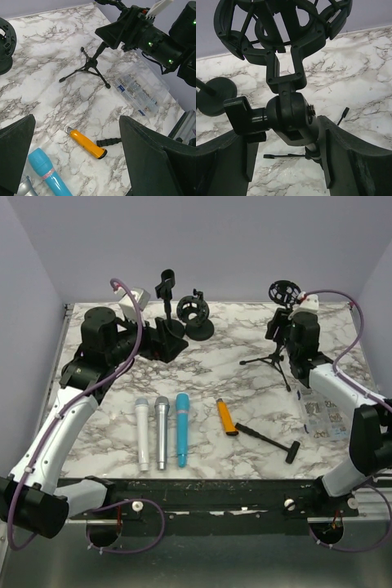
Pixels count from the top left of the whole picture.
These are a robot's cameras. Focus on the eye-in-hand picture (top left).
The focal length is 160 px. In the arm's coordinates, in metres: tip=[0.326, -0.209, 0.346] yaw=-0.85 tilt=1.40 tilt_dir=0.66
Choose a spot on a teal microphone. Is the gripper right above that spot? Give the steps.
Teal microphone: at (44, 169)
Going straight down, the gripper lands at: (36, 162)
Offset right in the picture ≈ 0.023 m
Offset up in the picture ≈ -0.015 m
Picture right, in the arm's axes = (cos(yaw), sin(yaw)) = (cos(-0.85), sin(-0.85)) = (0.660, -0.751)
Picture up, in the arm's axes = (-sin(yaw), cos(yaw)) = (0.751, 0.660)
Move = offset right × picture right + offset up × picture up = 0.023 × (0.660, -0.751) + (-0.015) × (0.751, 0.660) = (0.004, -0.027) m
Goal = tip + move = (0.326, -0.209) + (0.004, -0.027) = (0.330, -0.236) m
Distance to move = √(0.004² + (-0.027)²) = 0.027 m
Lined up (within 0.02 m)? 0.027 ≥ 0.02, so no
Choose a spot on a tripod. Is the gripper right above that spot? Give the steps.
Tripod: at (90, 65)
Going straight down, the gripper lands at: (36, 162)
Offset right in the picture ≈ 0.130 m
Offset up in the picture ≈ 0.319 m
Picture right, in the arm's axes = (cos(yaw), sin(yaw)) = (cos(-0.85), sin(-0.85)) = (0.660, -0.751)
Picture up, in the arm's axes = (-sin(yaw), cos(yaw)) = (0.751, 0.660)
Move = offset right × picture right + offset up × picture up = 0.130 × (0.660, -0.751) + 0.319 × (0.751, 0.660) = (0.325, 0.113) m
Goal = tip + move = (0.326, -0.209) + (0.325, 0.113) = (0.651, -0.096) m
Distance to move = √(0.325² + 0.113²) = 0.344 m
Lined up (within 0.02 m)? 0.344 ≥ 0.02, so no
